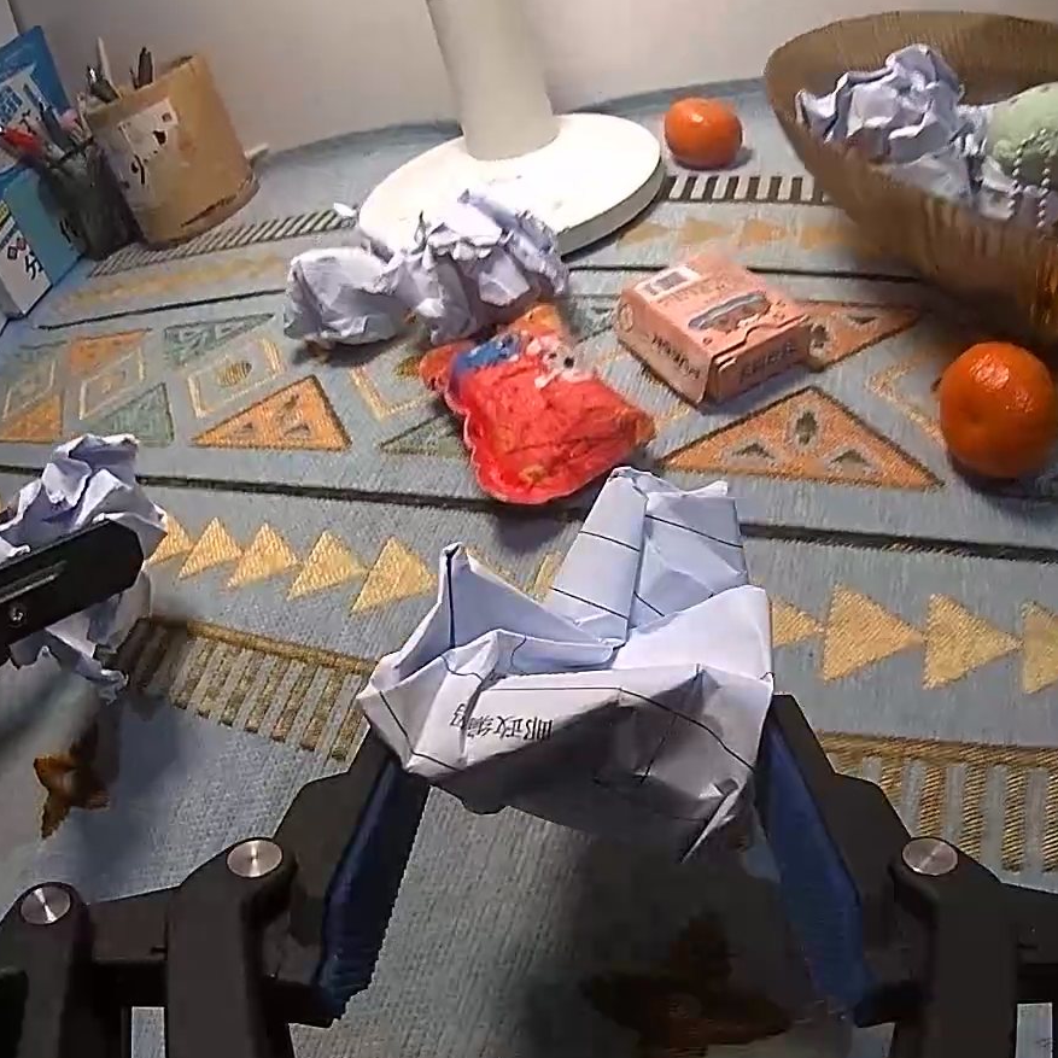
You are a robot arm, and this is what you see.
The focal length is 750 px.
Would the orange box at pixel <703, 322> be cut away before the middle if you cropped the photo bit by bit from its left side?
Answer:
No
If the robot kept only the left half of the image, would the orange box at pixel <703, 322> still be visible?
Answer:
No
